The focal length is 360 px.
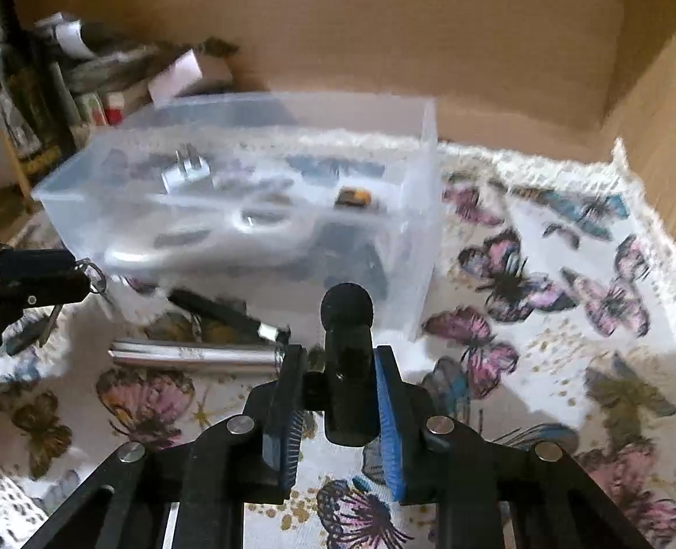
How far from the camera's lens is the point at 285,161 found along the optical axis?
0.32 m

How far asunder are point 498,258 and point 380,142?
0.552ft

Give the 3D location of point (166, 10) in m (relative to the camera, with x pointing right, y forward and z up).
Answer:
(-0.211, 0.312, 0.324)

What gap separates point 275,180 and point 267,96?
0.07 m

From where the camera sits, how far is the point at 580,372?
0.14 m

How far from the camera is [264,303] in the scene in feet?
0.66

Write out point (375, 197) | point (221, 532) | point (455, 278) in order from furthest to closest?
1. point (375, 197)
2. point (455, 278)
3. point (221, 532)

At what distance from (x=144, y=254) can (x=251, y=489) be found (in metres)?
0.17

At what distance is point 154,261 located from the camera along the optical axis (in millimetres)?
197

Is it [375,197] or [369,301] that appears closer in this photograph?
[369,301]

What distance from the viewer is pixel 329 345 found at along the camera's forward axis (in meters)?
0.12

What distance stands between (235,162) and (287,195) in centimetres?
8.5

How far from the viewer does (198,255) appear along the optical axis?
0.18m

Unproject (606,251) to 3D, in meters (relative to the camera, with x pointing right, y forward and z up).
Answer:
(0.214, 0.225, 0.017)

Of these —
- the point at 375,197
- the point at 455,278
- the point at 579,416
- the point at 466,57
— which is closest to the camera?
the point at 579,416

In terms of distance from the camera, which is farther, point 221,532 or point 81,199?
point 81,199

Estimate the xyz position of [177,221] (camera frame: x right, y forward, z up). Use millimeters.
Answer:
(-79, 163, 26)

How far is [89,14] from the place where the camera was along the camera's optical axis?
0.31 m

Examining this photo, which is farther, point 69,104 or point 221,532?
point 69,104

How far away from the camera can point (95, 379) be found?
163 millimetres

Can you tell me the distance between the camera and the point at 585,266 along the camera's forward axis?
213 mm

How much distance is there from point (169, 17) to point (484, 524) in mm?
507

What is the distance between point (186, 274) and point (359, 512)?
0.16m
